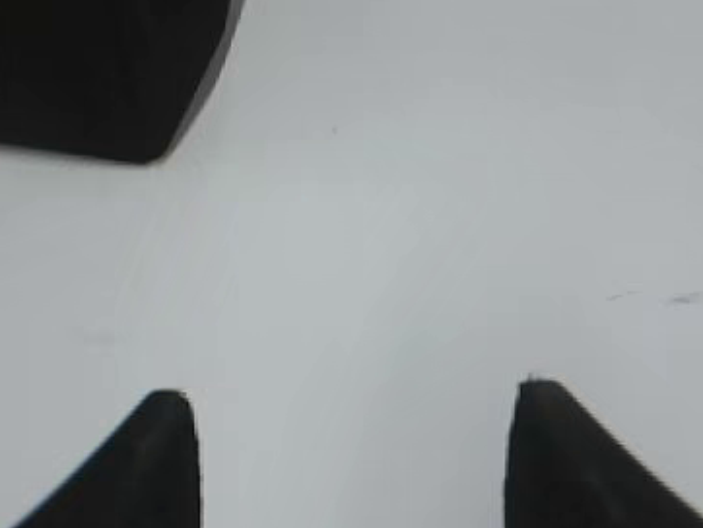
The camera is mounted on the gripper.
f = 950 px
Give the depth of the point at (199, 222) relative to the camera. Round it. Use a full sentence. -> The depth of the point at (199, 222) is 40 centimetres.
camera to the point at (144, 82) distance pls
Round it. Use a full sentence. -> Looking through the camera, the point at (144, 82) is about 39 centimetres away.
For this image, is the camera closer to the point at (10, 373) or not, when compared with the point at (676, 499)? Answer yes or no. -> no
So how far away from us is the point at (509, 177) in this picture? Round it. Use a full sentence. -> Looking through the camera, the point at (509, 177) is about 42 centimetres away.
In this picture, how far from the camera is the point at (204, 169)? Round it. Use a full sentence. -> The photo places the point at (204, 169) at a depth of 42 centimetres.
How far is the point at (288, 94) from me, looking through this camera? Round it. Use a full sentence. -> From the viewpoint of this photo, the point at (288, 94) is 45 centimetres away.
